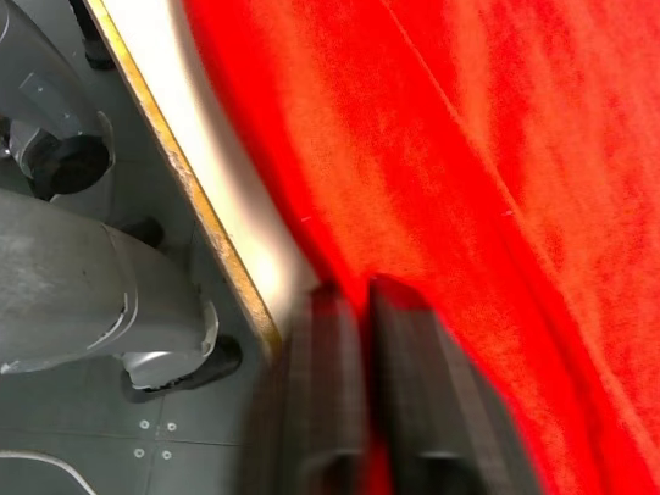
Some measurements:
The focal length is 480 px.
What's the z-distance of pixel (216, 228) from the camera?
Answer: 100 millimeters.
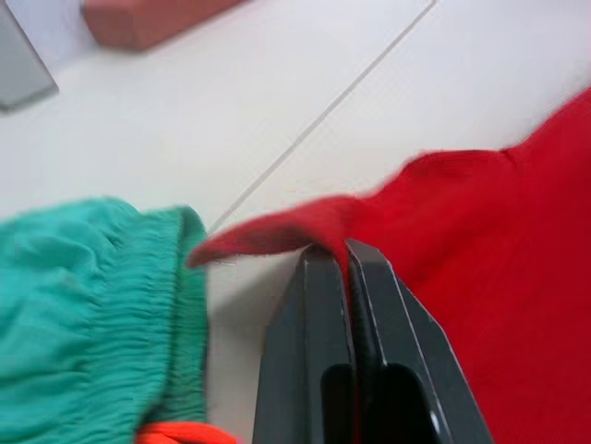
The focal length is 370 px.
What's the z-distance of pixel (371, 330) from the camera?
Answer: 62 millimeters.
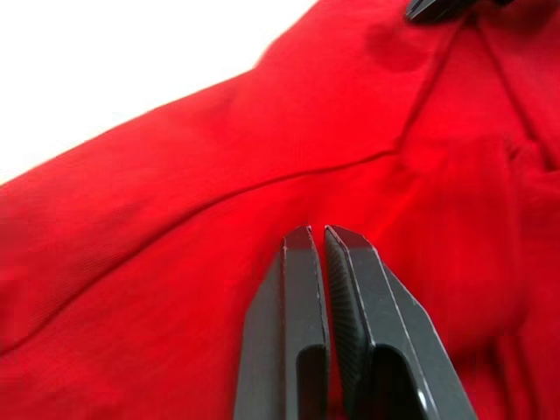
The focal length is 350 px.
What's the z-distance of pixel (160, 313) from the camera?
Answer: 88 millimeters.
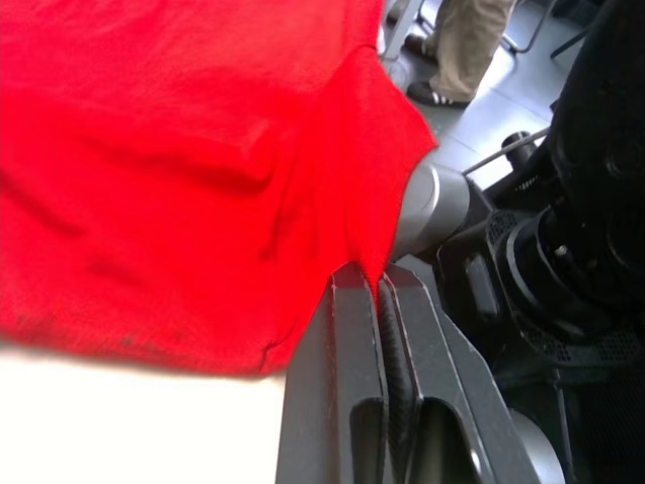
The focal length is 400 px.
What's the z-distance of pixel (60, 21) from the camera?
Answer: 232 millimeters.
